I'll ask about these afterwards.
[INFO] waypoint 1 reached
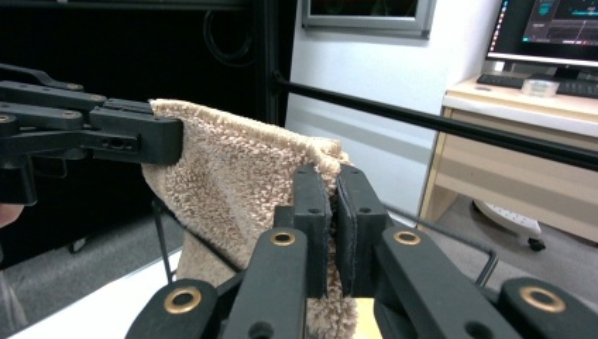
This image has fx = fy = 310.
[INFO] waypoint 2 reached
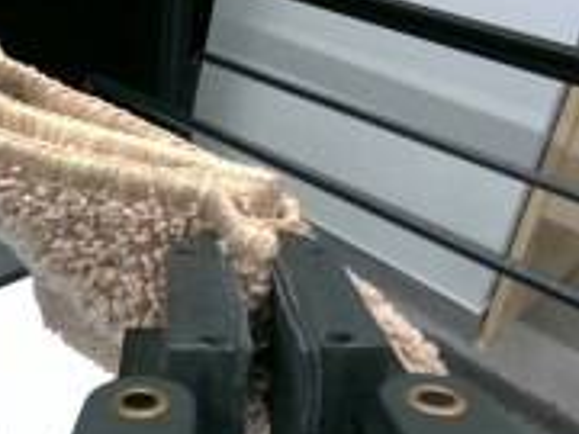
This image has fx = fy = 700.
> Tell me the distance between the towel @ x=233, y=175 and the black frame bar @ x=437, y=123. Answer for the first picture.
90.5 cm
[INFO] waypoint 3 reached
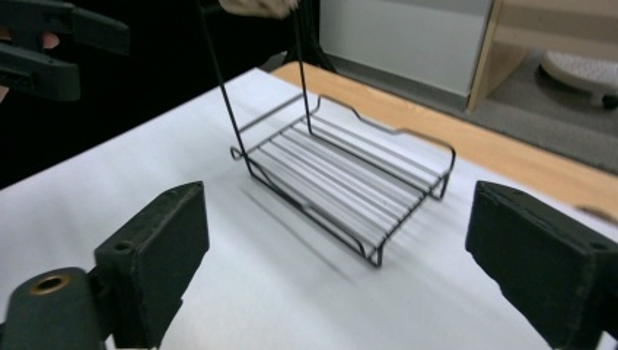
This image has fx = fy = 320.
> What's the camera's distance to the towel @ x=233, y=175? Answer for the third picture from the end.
15.5 cm
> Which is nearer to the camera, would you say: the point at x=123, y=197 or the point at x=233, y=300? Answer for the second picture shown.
the point at x=233, y=300
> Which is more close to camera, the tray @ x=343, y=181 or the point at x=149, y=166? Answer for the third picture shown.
the tray @ x=343, y=181
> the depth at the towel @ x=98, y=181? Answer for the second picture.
13.1 cm
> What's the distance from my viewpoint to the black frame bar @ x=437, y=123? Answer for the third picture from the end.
92.4 cm
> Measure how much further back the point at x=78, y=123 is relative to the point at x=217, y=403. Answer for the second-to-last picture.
6.9 cm
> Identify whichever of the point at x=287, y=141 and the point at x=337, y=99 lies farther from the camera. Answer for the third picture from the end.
the point at x=337, y=99
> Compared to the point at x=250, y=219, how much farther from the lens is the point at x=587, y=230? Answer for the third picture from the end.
89.1 cm
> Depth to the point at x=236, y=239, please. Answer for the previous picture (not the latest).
11.6 cm
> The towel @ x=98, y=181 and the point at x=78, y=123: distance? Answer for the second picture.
2.1 cm
